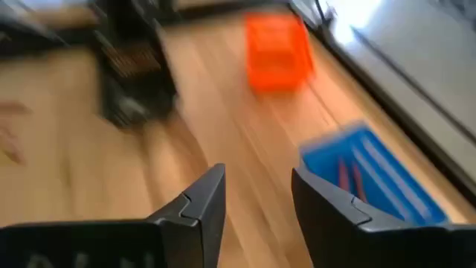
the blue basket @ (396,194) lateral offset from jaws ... 0.192 metres to the right
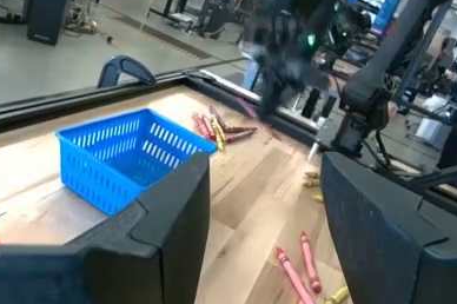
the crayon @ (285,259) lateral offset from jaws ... 0.040 metres to the right
